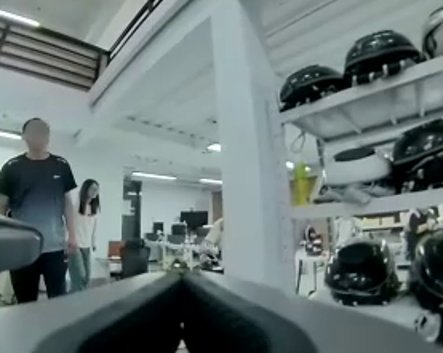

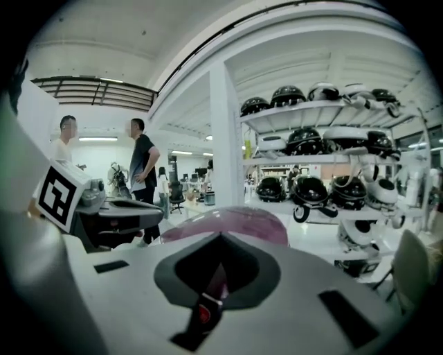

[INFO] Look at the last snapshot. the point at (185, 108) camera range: 2.0 m
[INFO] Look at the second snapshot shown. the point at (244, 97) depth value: 1.9 m
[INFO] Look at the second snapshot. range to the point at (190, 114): 2.4 m
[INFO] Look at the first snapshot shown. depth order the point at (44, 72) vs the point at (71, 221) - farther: the point at (44, 72)
